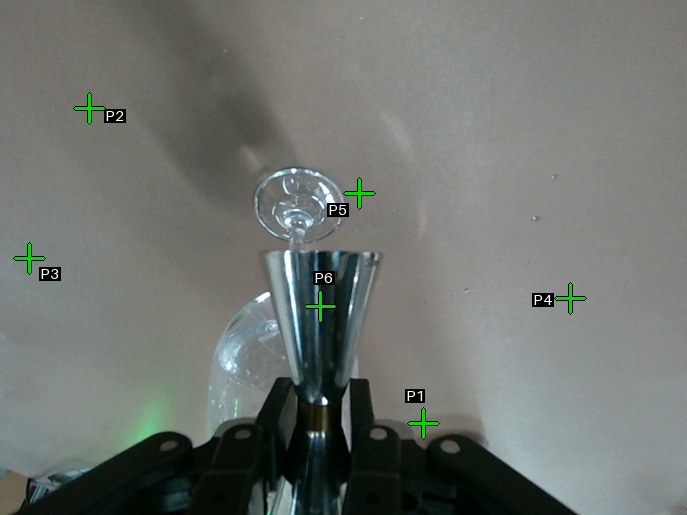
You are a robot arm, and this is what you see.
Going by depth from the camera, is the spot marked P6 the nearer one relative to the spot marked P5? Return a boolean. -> True
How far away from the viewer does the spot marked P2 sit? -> 26.3 cm.
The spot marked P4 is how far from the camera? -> 40.7 cm.
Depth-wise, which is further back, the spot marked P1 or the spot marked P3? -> The spot marked P1.
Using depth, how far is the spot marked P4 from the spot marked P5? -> 24.6 cm.
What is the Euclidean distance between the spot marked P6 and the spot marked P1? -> 54.5 cm.
